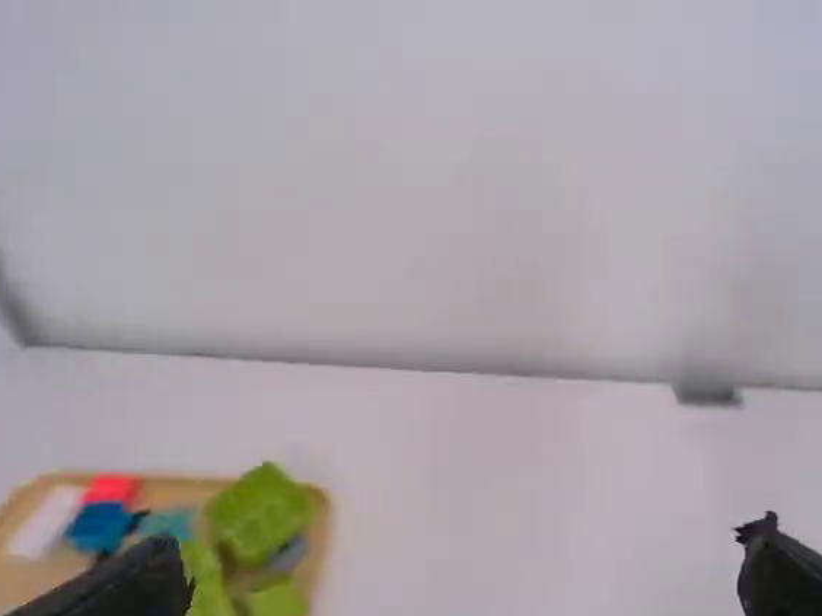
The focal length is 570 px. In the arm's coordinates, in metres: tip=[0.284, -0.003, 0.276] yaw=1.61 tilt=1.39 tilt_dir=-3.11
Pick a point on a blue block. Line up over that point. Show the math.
Blue block: at (99, 524)
Where the gripper would land: below the image
Error right in the image: about -0.272 m
Error up in the image: about 0.213 m
Image right, in the arm's axes = (cos(yaw), sin(yaw)) = (cos(1.61), sin(1.61)) = (-0.039, 0.999)
Image up, in the arm's axes = (-sin(yaw), cos(yaw)) = (-0.999, -0.039)
Move = error right * image right + error up * image up = -0.272 * (-0.039, 0.999) + 0.213 * (-0.999, -0.039) = (-0.202, -0.280) m
Goal = tip + move = (0.284, -0.003) + (-0.202, -0.280) = (0.082, -0.283) m
Length of the move = sqrt((-0.202)^2 + (-0.280)^2) = 0.345 m
Lined up before the move (within 0.02 m)? 0.345 >= 0.02, so no
